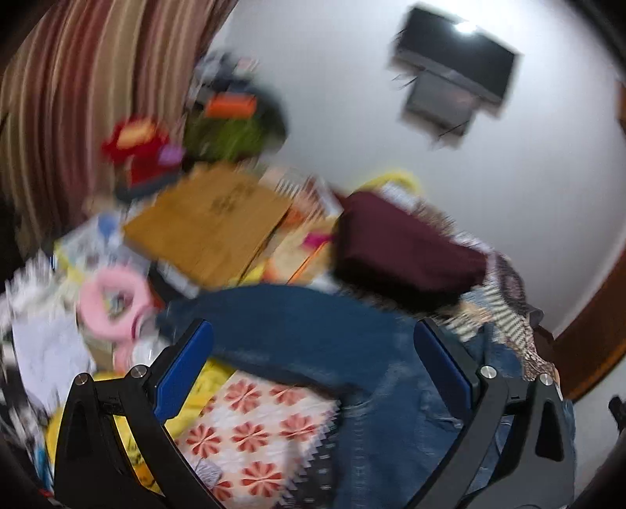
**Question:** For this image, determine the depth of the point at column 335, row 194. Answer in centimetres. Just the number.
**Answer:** 103

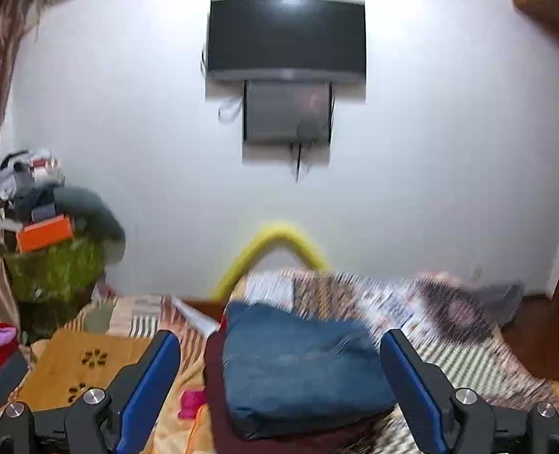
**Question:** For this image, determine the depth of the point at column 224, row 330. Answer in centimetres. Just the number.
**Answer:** 55

